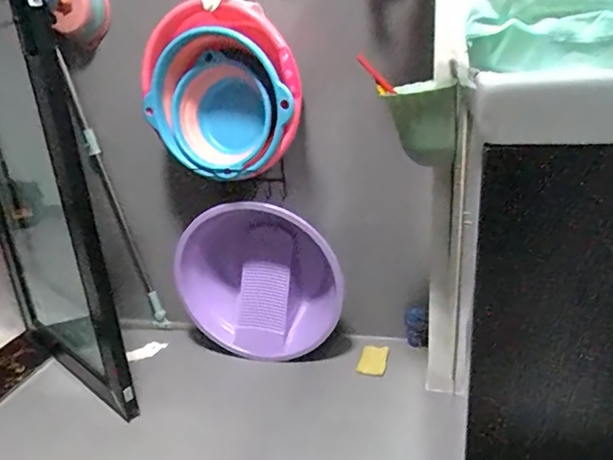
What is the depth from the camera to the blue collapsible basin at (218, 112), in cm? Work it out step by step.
Edge pixels: (163, 50), (271, 158)
Real span across the line of sight ~ 37.5 cm
Span in pixels = sqrt((271 - 163)**2 + (158 - 50)**2) = 153 px
Focal length ~ 500 px
Distance from the camera = focal length * real span / span in pixels = 500 * 37.5 / 153 = 122.5 cm
